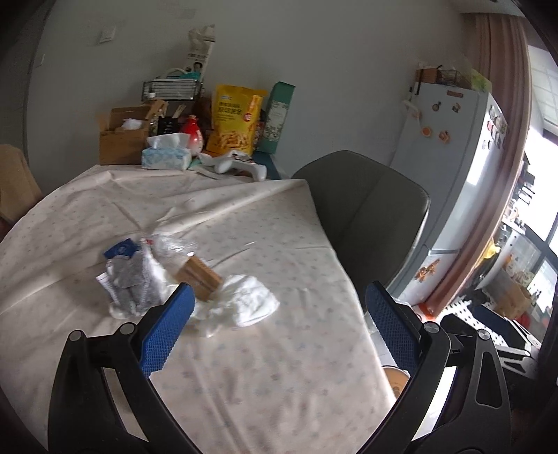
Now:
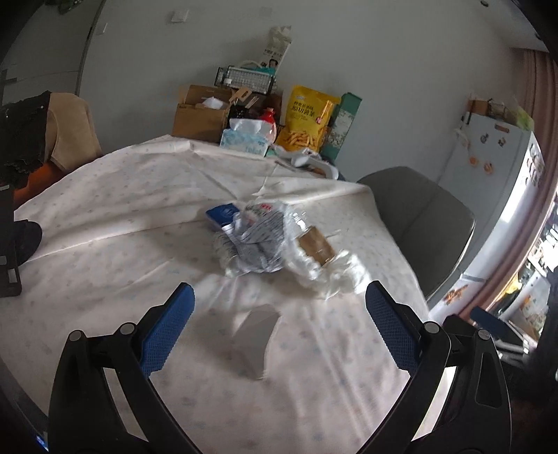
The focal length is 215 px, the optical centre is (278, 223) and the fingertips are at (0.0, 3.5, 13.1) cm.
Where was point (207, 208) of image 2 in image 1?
[106, 249]
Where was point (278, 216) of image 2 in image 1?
[139, 259]
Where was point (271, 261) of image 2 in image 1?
[139, 306]
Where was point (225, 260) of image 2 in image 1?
[109, 305]
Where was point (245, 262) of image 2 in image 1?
[120, 308]
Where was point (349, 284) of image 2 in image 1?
[231, 319]
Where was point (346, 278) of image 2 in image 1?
[230, 311]
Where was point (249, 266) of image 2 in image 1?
[123, 313]
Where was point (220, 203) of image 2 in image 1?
[121, 239]
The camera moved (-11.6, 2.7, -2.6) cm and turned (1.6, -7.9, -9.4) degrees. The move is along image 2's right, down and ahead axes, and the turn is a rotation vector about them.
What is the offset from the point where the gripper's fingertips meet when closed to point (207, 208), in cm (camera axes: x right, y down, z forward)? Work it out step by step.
In image 1: (106, 249)
Lens distortion: too large to triangulate
Depth by eye ≈ 29.7 cm
Right of the camera ≈ -10.2 cm
Down from the camera ≈ -2.2 cm
Offset = (right, down, depth) - fingertips = (-10.2, -2.2, 29.7) - (0.0, 3.5, 13.1) = (-10.2, -5.7, 16.6) cm
Between the fingers? no
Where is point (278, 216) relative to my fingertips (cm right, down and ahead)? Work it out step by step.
In image 1: (139, 259)
Lens distortion: too large to triangulate
Depth by eye ≈ 22.0 cm
Right of the camera = (x - centre x) · depth / focal length = (278 - 278) · 22.0 / 215 = 0.0 cm
Down from the camera = (y - centre y) · depth / focal length = (216 - 223) · 22.0 / 215 = -0.7 cm
Offset = (right, down, depth) - fingertips = (0.0, -0.7, 22.0) - (0.0, 3.5, 13.1) = (0.0, -4.2, 8.9) cm
Between the fingers? no
